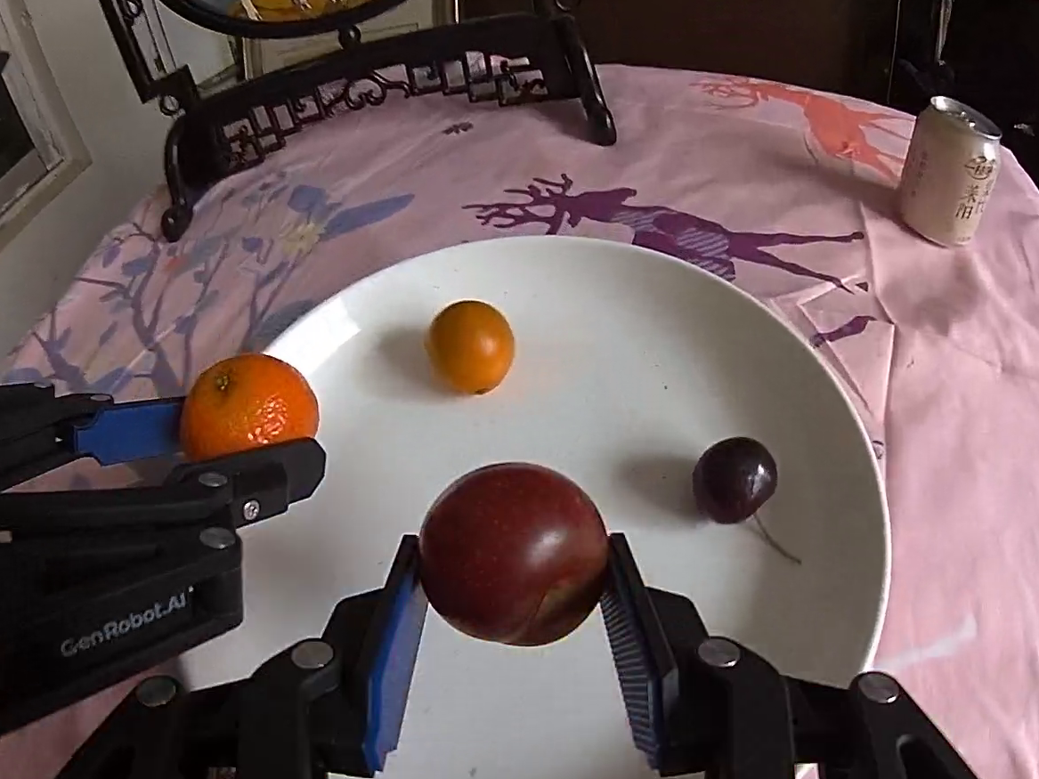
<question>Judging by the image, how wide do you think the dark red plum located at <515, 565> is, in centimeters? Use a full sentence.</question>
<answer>In reality, the dark red plum located at <515, 565> is 3.7 centimeters wide.</answer>
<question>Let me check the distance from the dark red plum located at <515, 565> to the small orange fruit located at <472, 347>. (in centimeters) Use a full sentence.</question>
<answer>The dark red plum located at <515, 565> and the small orange fruit located at <472, 347> are 12.7 centimeters apart.</answer>
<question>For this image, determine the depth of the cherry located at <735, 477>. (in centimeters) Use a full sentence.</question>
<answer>In camera coordinates, the cherry located at <735, 477> has a depth of 16.9 centimeters.</answer>
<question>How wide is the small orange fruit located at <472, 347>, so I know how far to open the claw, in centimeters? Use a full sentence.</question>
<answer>The true width of the small orange fruit located at <472, 347> is 3.6 centimeters.</answer>
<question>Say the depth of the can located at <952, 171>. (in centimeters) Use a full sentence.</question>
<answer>The can located at <952, 171> has a depth from the camera of 23.0 centimeters.</answer>
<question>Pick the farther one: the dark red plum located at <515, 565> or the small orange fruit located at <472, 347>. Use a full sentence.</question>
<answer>Of the dark red plum located at <515, 565> and the small orange fruit located at <472, 347>, the one sitting further away is the small orange fruit.</answer>
